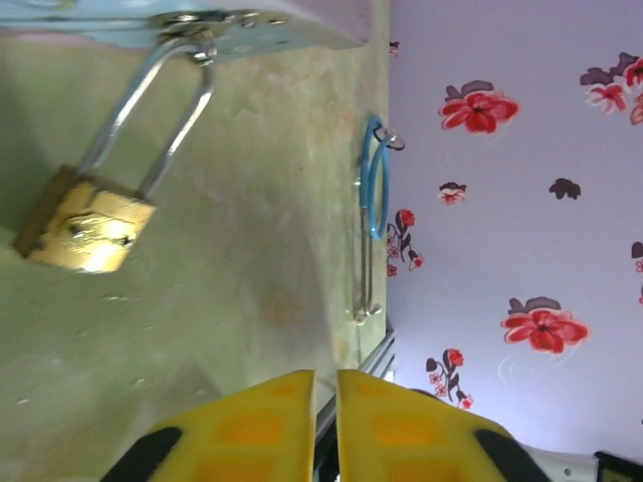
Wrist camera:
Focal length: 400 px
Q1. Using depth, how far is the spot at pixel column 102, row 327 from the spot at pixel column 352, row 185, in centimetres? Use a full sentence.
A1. Measured point to point, the spot at pixel column 102, row 327 and the spot at pixel column 352, row 185 are 32.0 centimetres apart.

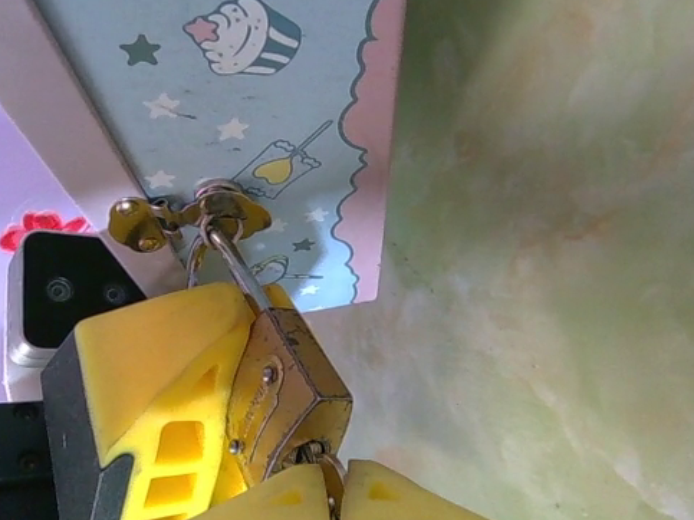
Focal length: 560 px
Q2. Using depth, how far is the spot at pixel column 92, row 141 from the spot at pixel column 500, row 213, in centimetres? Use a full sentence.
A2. Measured point to point, the spot at pixel column 92, row 141 and the spot at pixel column 500, row 213 are 9.9 centimetres apart.

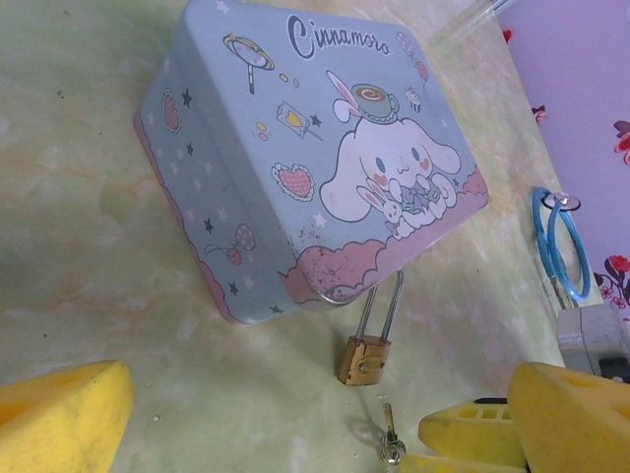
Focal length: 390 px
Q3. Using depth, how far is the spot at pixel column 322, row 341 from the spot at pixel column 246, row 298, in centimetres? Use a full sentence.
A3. Measured point to point, the spot at pixel column 322, row 341 and the spot at pixel column 246, row 298 are 7.4 centimetres apart.

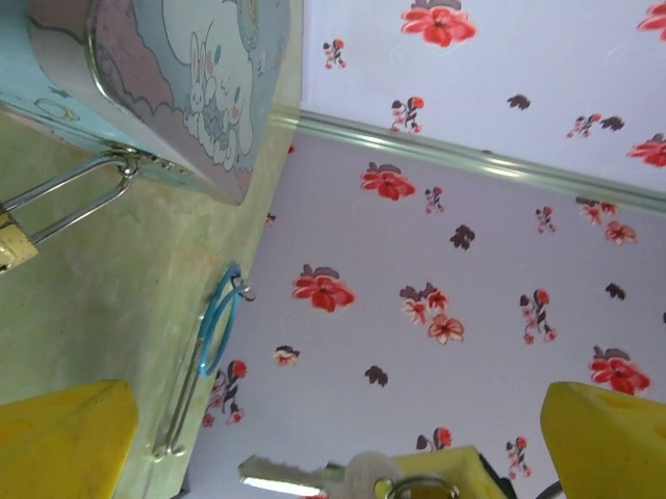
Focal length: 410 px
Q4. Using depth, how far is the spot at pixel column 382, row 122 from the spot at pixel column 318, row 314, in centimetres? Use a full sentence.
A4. Measured point to point, the spot at pixel column 382, row 122 and the spot at pixel column 318, row 314 are 43.1 centimetres apart.

